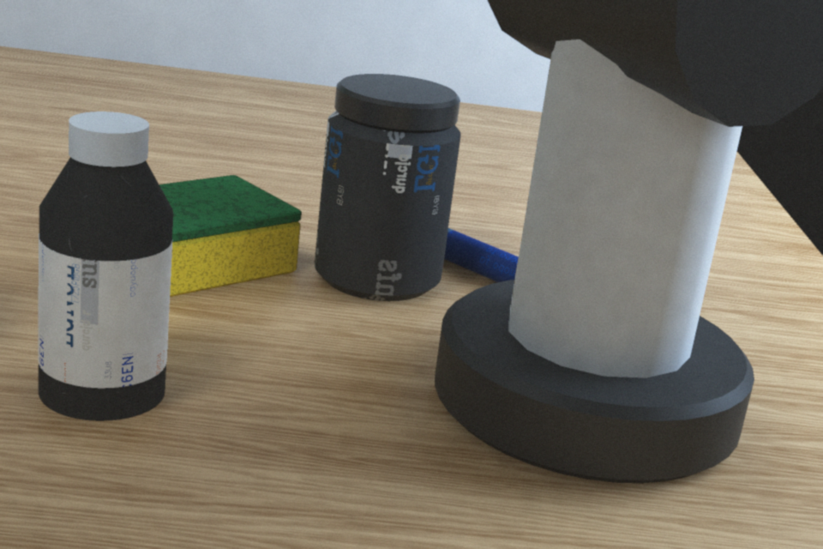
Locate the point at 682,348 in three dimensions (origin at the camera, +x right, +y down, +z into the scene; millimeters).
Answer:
(114, 31, 508)

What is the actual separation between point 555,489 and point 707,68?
0.566 ft

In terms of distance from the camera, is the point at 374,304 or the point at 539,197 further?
the point at 374,304

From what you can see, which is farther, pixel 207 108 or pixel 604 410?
pixel 207 108

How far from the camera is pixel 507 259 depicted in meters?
0.663

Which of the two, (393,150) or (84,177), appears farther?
(393,150)

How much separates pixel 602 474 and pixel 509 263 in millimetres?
200

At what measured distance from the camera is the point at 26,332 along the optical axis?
549 millimetres

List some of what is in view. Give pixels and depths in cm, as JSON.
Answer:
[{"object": "bottle", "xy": [104, 274], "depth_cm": 46.1}]

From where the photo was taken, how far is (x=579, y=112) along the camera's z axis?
0.470 meters

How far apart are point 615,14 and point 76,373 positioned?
24.8 cm

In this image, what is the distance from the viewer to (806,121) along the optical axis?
3.007 m

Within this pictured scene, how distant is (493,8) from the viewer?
0.505 meters

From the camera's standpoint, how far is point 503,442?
492 mm

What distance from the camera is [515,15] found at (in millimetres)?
493

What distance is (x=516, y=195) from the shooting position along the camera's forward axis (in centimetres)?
82.9

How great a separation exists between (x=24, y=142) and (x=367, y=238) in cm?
31.4

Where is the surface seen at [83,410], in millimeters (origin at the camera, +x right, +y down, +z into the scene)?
(-131, 54, 482)
